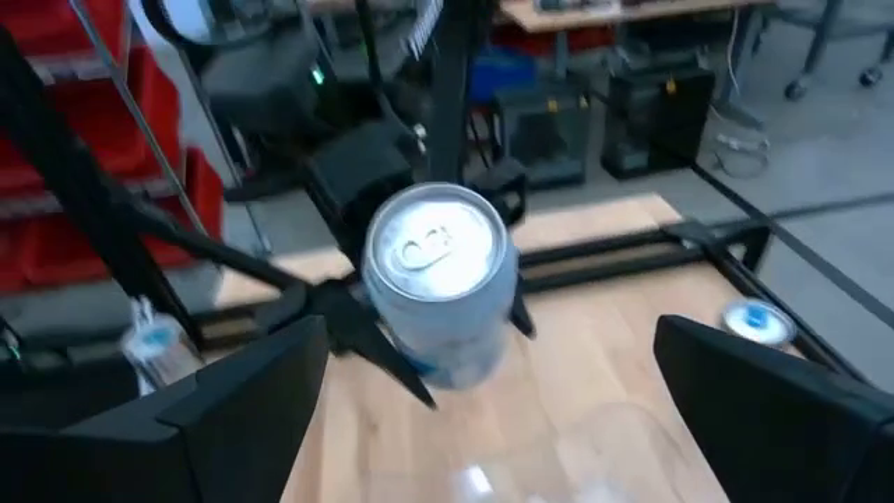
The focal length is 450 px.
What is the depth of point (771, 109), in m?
3.017
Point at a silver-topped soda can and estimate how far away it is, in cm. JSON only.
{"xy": [442, 253], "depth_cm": 18.1}
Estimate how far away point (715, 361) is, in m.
0.086
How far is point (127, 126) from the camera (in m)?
1.285
